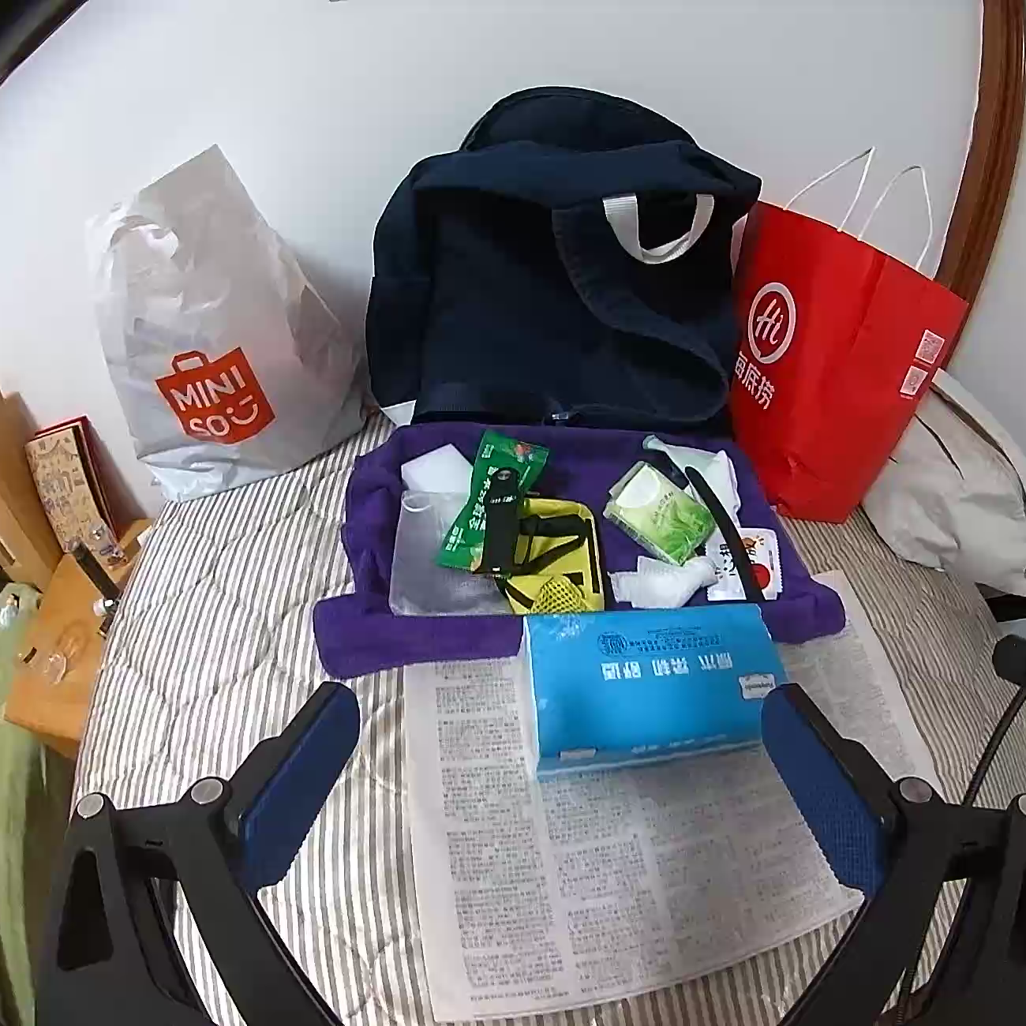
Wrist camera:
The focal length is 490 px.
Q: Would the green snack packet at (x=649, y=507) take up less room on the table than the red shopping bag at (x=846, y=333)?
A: Yes.
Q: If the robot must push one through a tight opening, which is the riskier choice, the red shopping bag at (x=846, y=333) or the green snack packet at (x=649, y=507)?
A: The red shopping bag.
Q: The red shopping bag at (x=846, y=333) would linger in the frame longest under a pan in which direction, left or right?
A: Right.
